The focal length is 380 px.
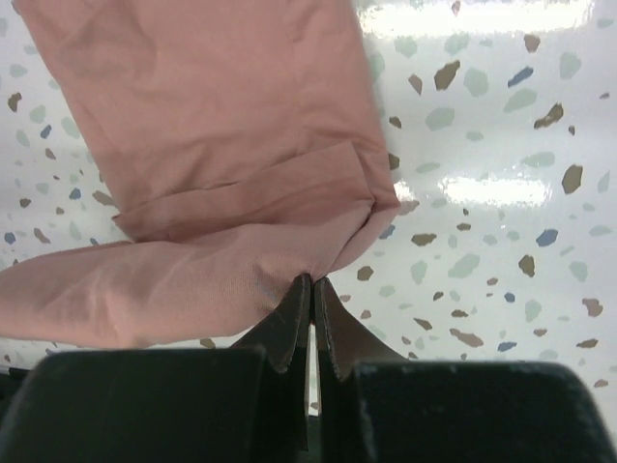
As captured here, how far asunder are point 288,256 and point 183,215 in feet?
0.642

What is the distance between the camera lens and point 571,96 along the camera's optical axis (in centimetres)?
24.0

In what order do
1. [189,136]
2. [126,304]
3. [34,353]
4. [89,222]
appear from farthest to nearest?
1. [34,353]
2. [89,222]
3. [189,136]
4. [126,304]

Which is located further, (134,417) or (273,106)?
(273,106)

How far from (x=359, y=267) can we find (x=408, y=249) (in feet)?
0.144

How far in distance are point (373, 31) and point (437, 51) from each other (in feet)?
0.144

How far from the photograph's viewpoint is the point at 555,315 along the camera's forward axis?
300mm

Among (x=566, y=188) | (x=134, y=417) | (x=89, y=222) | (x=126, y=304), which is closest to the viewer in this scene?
(x=134, y=417)

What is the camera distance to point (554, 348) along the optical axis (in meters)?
0.312

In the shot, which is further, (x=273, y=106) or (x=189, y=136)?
(x=189, y=136)

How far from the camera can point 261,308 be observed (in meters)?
0.153

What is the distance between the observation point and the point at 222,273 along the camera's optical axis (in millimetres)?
159

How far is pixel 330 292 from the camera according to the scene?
122mm

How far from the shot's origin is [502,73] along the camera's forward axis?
0.244m

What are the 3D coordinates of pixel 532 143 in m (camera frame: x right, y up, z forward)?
(0.153, 0.060, 0.256)

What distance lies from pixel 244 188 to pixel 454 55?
0.174 m

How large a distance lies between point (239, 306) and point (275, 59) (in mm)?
187

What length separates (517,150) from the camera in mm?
259

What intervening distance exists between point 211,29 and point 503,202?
243 mm

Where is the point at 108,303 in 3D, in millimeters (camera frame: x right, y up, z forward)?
(-95, -34, 180)

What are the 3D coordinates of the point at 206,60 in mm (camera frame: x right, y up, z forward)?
(-74, 124, 277)

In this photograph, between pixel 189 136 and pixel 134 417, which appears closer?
pixel 134 417

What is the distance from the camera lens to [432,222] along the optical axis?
0.961 feet
